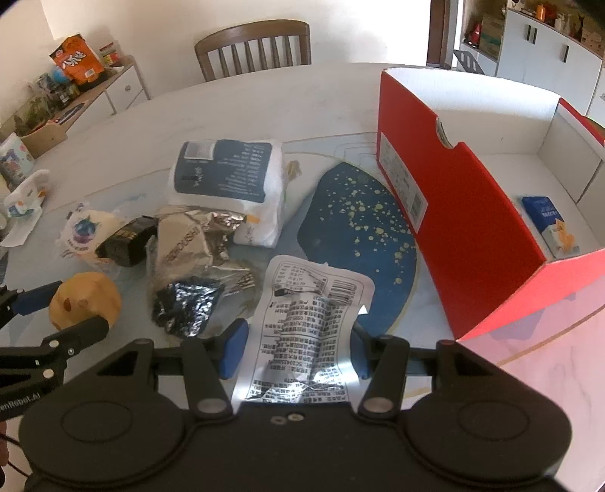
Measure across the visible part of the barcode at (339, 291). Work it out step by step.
Physical size ≈ 1.4 cm
Edges: (330, 289), (354, 296)
Apparent size = √((354 − 330)² + (296 − 289)²) = 25 px
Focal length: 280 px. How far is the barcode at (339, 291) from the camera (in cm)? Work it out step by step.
Depth = focal length × physical size / apparent size = 280 × 1.4 / 25 = 15.7 cm
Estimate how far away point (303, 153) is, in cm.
30.8
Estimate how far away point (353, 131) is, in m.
0.324
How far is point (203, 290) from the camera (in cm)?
18.7
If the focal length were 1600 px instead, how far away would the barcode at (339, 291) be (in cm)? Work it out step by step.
Depth = focal length × physical size / apparent size = 1600 × 1.4 / 25 = 89.6 cm
